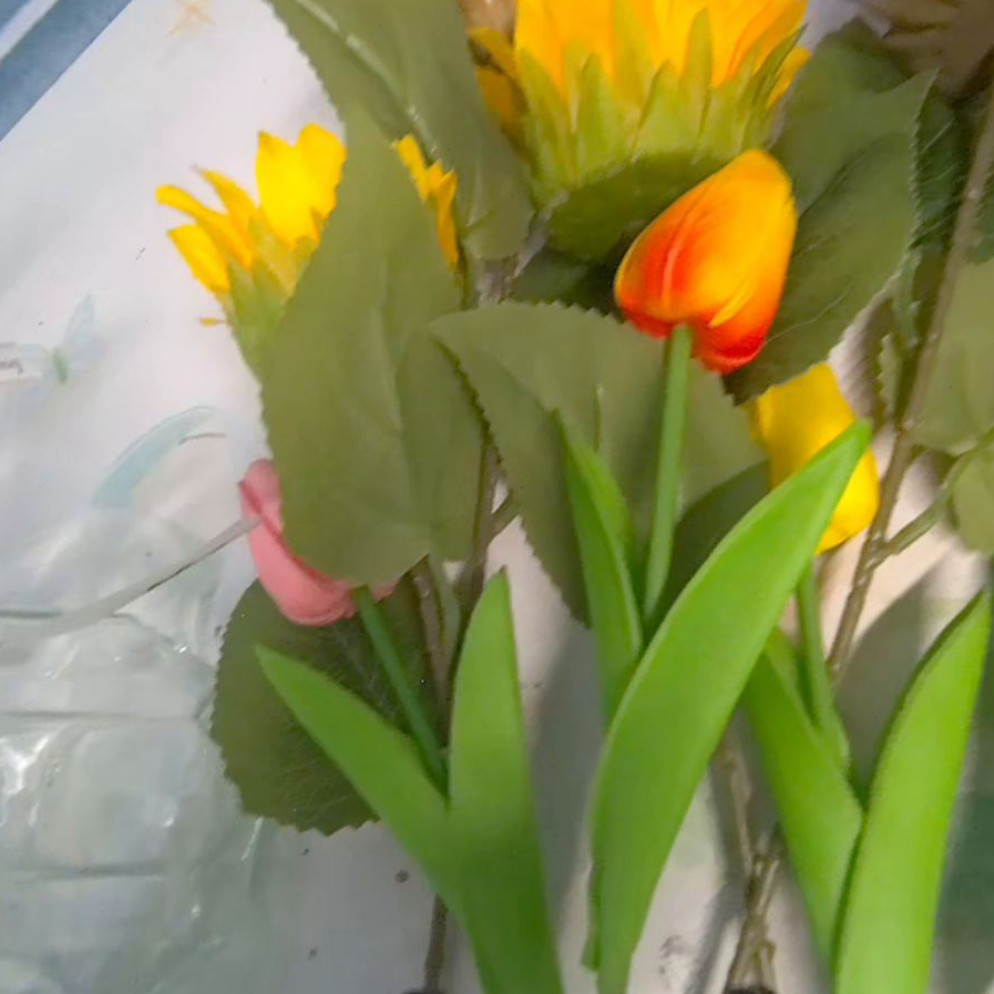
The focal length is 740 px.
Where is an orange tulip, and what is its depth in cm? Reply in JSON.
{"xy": [706, 263], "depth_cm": 14.5}
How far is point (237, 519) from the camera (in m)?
0.23
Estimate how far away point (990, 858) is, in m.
0.16
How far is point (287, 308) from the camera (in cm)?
14.7
